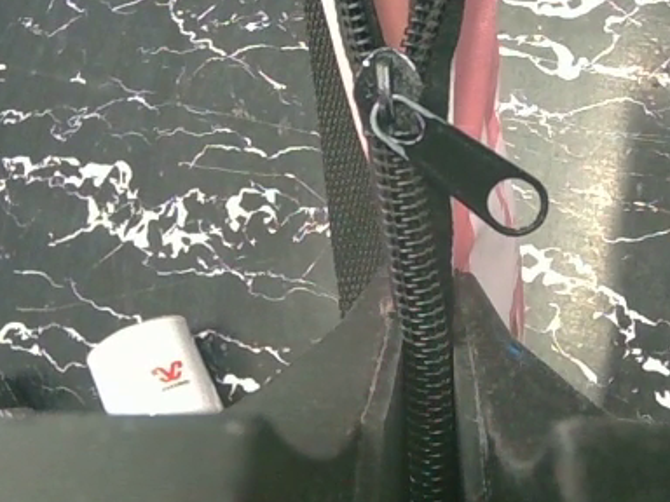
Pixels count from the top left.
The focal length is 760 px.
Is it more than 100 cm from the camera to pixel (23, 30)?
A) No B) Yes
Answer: A)
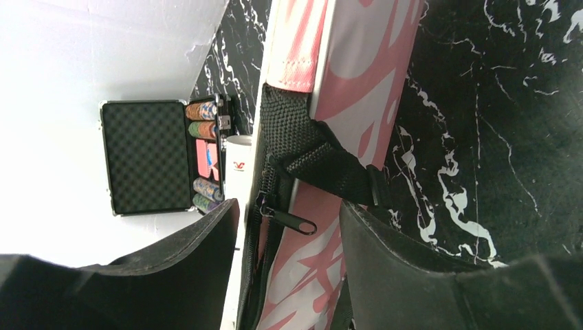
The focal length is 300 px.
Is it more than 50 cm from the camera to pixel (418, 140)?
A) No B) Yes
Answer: A)
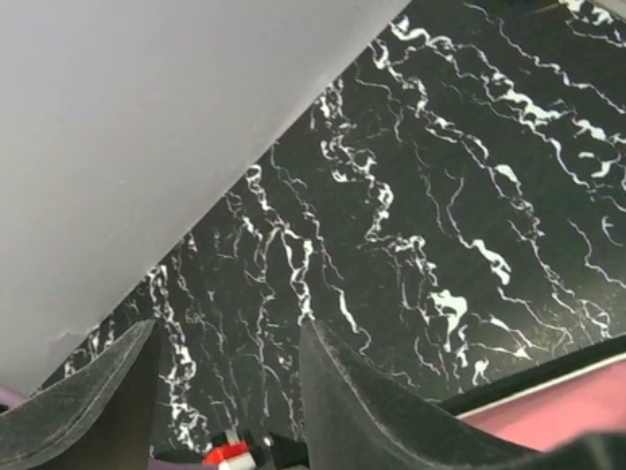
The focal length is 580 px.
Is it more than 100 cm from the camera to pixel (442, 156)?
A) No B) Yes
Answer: A)
